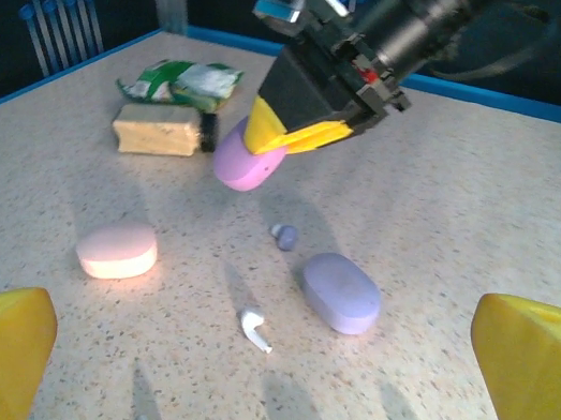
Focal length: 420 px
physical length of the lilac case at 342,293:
61 millimeters.
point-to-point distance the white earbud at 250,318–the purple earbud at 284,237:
78 millimeters.
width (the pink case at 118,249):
56 millimeters.
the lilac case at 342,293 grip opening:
43 millimeters.
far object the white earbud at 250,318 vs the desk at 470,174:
The desk.
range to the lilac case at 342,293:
279 millimeters.
